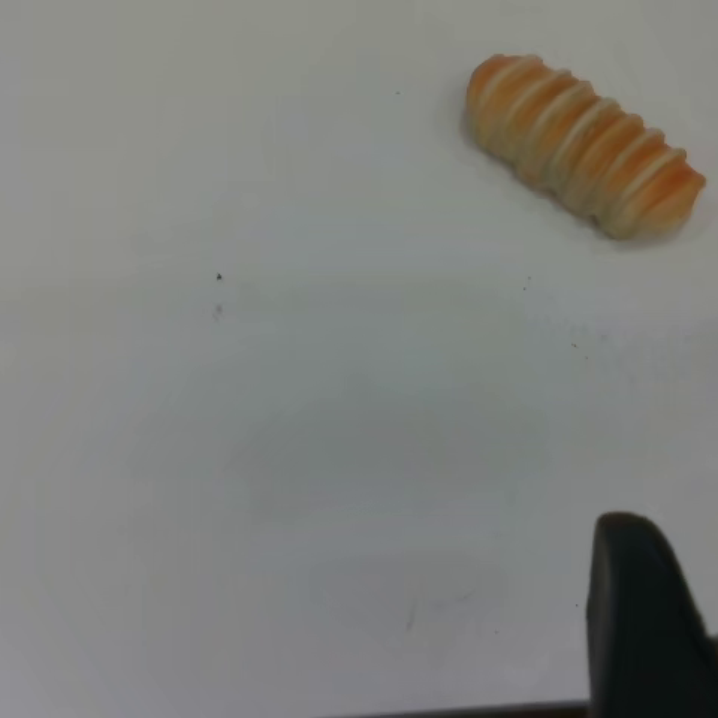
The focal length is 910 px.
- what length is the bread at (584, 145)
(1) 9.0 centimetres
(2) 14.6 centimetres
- (2)
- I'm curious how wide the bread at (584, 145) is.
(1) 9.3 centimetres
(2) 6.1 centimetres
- (2)
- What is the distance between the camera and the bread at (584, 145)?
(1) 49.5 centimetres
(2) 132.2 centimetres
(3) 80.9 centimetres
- (1)
